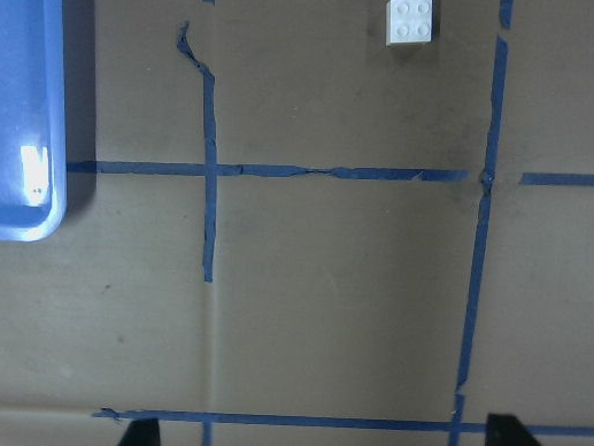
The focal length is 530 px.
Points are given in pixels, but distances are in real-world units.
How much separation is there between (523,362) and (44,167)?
464 millimetres

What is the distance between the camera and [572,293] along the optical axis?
1.588ft

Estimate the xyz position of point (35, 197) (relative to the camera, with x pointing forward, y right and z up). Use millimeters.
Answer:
(457, -228, 23)

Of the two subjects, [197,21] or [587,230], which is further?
[587,230]

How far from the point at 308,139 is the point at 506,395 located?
30.3 centimetres

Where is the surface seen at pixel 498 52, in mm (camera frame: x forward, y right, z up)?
(443, 163, 139)

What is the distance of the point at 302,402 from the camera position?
0.50 m

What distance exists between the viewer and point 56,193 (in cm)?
43.0

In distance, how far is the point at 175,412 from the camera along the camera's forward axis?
501 mm

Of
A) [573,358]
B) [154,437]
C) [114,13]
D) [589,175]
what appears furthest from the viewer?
[573,358]

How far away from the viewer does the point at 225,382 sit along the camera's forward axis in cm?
49.6

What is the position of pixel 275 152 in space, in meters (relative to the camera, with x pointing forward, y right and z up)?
(0.456, -0.019, 0.060)

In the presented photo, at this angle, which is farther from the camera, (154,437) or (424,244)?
(424,244)

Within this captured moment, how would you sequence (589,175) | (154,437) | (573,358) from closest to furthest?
(154,437)
(589,175)
(573,358)

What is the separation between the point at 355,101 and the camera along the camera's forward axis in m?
0.45

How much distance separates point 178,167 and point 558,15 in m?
0.33

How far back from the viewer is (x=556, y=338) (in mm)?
492

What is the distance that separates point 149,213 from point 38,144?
110mm

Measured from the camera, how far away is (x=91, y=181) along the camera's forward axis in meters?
0.46

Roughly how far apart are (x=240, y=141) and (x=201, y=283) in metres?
0.13

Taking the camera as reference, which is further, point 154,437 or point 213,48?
point 213,48

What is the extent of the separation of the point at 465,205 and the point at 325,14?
0.20 metres

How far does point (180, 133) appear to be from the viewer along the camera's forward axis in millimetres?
451
